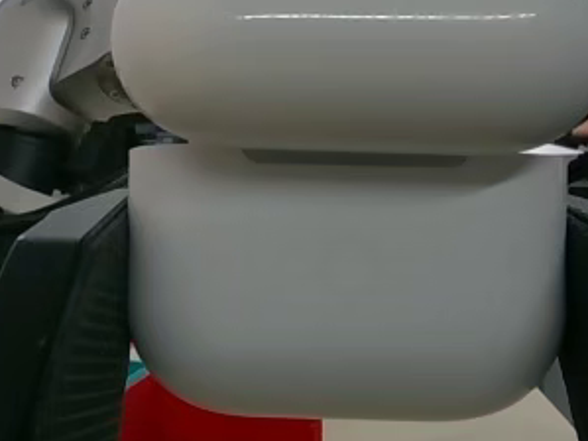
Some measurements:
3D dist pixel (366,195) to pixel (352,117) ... 1.1 cm
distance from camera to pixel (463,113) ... 7.5 cm
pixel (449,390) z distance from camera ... 8.5 cm
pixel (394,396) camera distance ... 8.7 cm
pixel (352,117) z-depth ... 7.6 cm
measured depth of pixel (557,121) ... 7.7 cm
